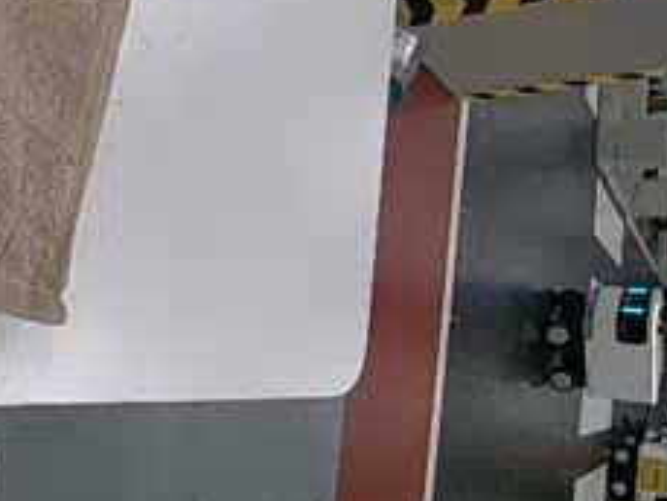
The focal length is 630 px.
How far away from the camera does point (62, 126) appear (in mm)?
235

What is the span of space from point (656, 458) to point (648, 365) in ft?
13.276

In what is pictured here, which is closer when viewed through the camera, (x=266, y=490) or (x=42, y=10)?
(x=42, y=10)

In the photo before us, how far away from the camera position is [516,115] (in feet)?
13.072

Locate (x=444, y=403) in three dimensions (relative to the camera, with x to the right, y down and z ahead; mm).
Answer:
(503, 718, 3035)

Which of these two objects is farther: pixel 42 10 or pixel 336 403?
pixel 336 403

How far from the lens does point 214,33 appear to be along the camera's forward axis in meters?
0.333

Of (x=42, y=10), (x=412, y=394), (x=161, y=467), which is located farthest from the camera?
(x=412, y=394)

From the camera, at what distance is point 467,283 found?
3265 millimetres

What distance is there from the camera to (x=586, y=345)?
446.1 centimetres

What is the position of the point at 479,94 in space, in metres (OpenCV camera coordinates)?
(0.628, -0.689, 2.970)

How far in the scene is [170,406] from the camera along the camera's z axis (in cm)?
140.2

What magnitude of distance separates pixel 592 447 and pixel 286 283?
23.743 ft

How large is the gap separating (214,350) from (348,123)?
205 mm

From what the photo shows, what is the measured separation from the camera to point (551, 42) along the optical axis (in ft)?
8.072

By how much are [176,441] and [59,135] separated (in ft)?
4.305

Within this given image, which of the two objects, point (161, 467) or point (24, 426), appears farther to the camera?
point (161, 467)

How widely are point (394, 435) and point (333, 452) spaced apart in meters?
0.509

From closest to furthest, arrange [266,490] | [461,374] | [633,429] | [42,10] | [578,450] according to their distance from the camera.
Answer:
[42,10]
[266,490]
[461,374]
[578,450]
[633,429]

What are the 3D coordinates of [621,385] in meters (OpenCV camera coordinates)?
(1.843, 0.888, 4.381)

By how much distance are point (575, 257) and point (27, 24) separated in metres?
5.879

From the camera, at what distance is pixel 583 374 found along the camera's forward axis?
4.513m

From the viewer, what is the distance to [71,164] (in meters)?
0.238
